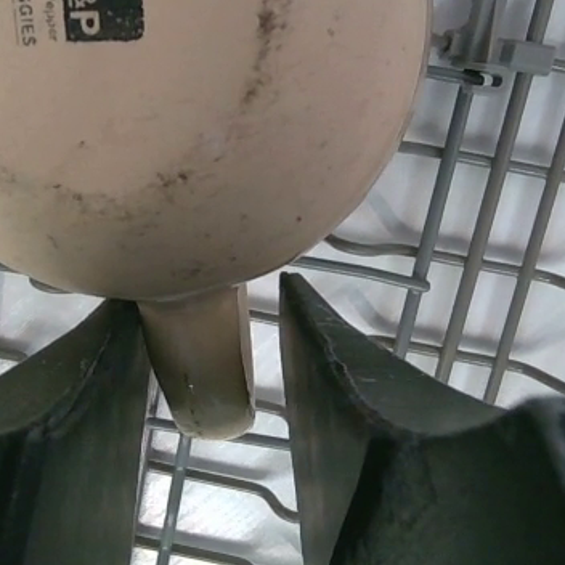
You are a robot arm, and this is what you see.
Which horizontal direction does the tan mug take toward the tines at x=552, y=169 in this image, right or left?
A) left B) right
B
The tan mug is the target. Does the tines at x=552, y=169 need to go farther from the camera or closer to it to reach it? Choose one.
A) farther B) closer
B
